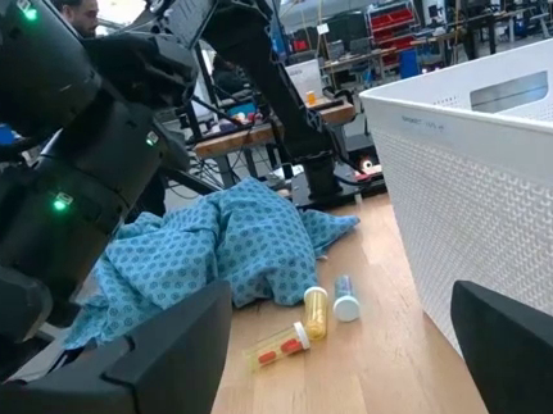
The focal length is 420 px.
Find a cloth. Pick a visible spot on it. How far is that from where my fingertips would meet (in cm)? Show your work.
Where the fingertips would meet: pixel (348, 299), depth ≈ 10.9 cm
Cloth: pixel (220, 250), depth ≈ 50.8 cm
Forward = object depth - fingertip depth = 50.8 - 10.9 = 39.9 cm
Right of the fingertips ≈ -11.8 cm
Down from the fingertips ≈ 0.8 cm
Distance = √(forward² + right² + down²) = √(39.9² + (-11.8)² + 0.8²) = 41.6 cm
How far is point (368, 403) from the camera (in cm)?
32.0
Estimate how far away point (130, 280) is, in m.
0.486
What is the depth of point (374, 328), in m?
0.408
